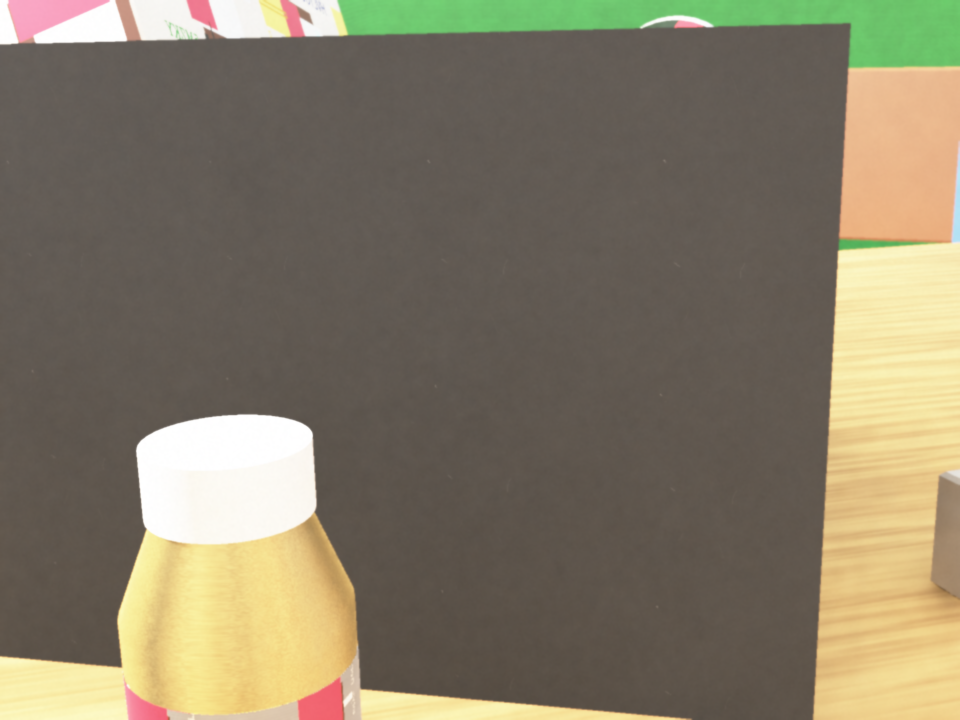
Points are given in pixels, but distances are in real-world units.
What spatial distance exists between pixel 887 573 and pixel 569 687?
13.3 cm

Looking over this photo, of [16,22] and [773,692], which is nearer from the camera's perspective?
[773,692]

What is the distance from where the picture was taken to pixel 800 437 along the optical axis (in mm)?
284

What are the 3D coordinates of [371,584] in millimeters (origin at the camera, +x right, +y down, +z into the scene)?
(-28, 59, 317)

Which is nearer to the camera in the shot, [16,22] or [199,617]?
[199,617]

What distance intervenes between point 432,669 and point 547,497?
0.194ft

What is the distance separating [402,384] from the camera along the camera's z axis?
11.85 inches

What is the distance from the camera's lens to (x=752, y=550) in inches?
11.55

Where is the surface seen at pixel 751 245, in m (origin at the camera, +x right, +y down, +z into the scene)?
(0.062, -0.026, 0.275)

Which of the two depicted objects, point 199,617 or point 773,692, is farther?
point 773,692

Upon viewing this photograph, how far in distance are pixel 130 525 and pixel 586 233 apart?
0.485ft

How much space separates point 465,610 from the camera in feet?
1.03

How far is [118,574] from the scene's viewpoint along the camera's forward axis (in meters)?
0.33

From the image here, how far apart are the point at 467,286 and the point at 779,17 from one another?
3.61 meters

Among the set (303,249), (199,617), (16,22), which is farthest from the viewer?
(16,22)

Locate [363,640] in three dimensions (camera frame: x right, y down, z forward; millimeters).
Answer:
(-31, 75, 322)

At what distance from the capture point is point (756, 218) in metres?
0.27

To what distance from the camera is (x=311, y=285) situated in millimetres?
299

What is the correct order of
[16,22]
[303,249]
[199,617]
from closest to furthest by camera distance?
[199,617], [303,249], [16,22]

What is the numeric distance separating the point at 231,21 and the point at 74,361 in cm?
14.0

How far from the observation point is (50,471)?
329mm

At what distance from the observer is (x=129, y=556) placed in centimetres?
33.0

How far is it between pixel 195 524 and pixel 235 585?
0.01 metres
